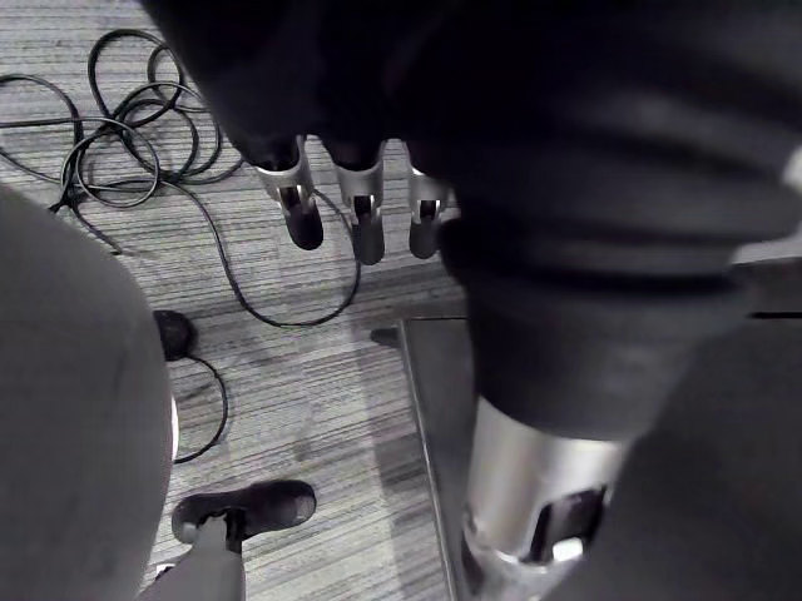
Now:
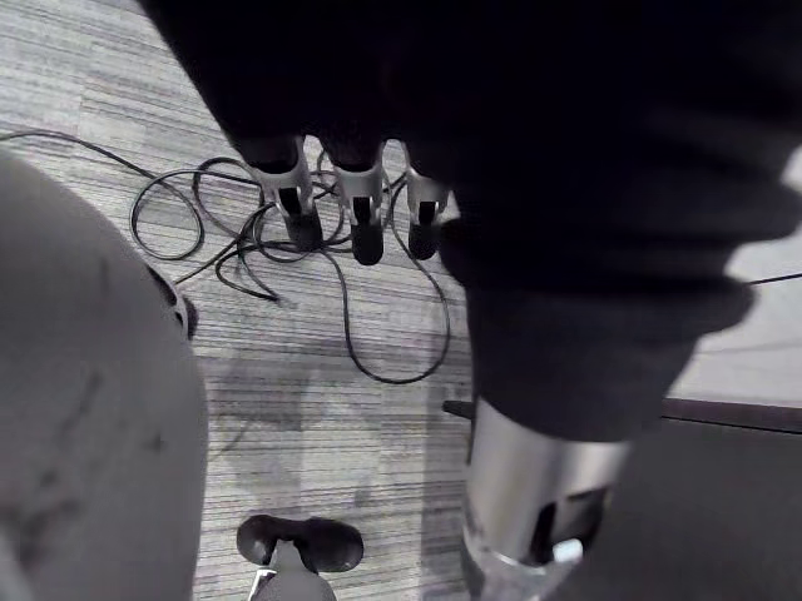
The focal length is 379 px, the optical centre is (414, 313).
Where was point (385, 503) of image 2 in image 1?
[330, 450]
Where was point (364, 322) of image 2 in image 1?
[248, 266]
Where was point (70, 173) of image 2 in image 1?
out of view
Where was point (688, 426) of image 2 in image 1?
hidden
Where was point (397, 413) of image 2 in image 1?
[319, 357]
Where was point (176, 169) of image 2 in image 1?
out of view
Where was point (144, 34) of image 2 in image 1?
out of view
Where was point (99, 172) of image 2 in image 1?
out of view
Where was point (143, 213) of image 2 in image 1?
out of view
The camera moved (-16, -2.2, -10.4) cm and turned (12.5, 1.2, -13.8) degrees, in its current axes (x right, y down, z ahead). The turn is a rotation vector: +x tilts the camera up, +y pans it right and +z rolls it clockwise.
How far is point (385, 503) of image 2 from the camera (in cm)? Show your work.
Same point in image 1: (330, 450)
Lens distortion: small
Corrected for the turn = (330, 450) rotated by (-12.5, -1.2, 13.8) degrees = (268, 524)
Disparity in x = 268 - 385 = -117 px
Pixels from centre = 268 - 414 = -146 px
Depth = (focal length * move right - pixels from centre * move ahead) / disparity = (379 * (-16) - (-146) * (-10.4)) / (-117) = (-6064 - 1518.4) / (-117) = -7582.4 / (-117) = 64.8 cm
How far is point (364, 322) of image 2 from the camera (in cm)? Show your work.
Same point in image 1: (248, 266)
Lens distortion: small
Corrected for the turn = (248, 266) rotated by (-12.5, -1.2, 13.8) degrees = (247, 309)
Disparity in x = 247 - 364 = -117 px
Pixels from centre = 247 - 414 = -167 px
Depth = (focal length * move right - pixels from centre * move ahead) / disparity = (379 * (-16) - (-167) * (-10.4)) / (-117) = (-6064 - 1736.8) / (-117) = -7800.8 / (-117) = 66.7 cm
